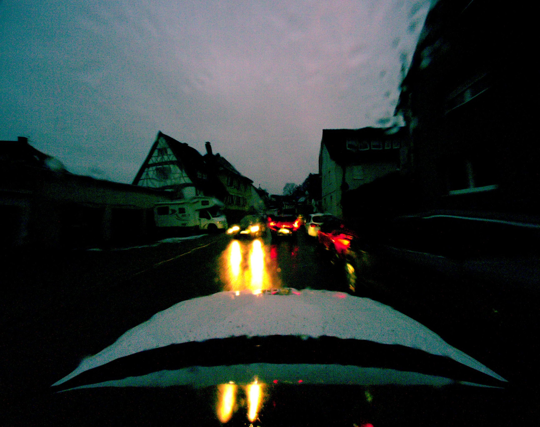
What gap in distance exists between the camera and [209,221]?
53.2 feet

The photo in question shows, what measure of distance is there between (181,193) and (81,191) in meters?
10.9

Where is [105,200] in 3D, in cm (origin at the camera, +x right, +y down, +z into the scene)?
(-1093, -75, 1310)

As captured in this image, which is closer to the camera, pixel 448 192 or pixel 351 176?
pixel 448 192

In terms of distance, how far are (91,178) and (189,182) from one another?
10416mm

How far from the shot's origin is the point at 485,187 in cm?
588

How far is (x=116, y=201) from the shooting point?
45.5ft

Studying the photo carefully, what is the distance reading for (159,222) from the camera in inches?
656

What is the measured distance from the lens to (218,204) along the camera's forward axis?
16768 millimetres

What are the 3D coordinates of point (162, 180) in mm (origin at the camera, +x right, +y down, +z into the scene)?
(-12670, -3598, 23060)

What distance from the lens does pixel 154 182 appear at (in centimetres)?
2315

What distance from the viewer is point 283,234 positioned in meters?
11.7

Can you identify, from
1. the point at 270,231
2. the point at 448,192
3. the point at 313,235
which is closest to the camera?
the point at 448,192

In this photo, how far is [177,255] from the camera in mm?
7567

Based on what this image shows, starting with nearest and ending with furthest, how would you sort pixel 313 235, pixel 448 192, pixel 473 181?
pixel 473 181 < pixel 448 192 < pixel 313 235

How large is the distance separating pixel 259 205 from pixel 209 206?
132 feet

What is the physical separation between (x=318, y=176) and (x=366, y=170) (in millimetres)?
8844

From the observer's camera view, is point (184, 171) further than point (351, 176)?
Yes

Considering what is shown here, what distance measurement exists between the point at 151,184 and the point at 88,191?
11855 millimetres

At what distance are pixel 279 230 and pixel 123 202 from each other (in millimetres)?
11562

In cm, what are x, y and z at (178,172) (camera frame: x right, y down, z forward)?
(-1072, -438, 2271)

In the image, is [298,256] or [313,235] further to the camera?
[313,235]

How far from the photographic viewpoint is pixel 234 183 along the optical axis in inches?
1278
